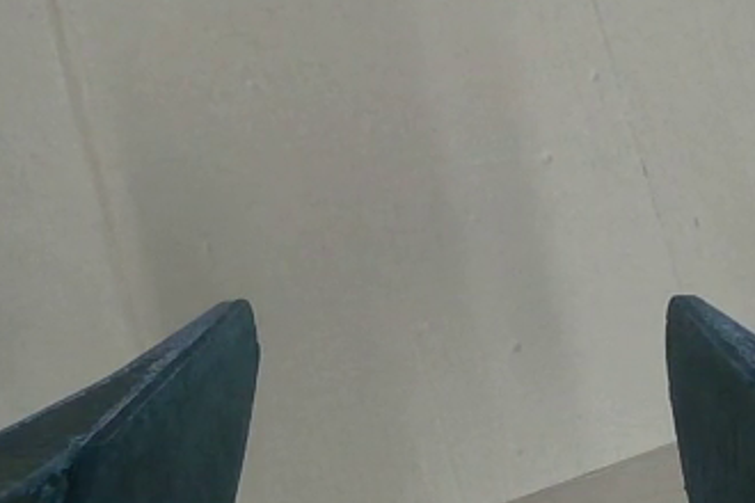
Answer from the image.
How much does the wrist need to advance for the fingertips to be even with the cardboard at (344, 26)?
163 mm.
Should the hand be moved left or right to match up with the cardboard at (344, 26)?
Left.
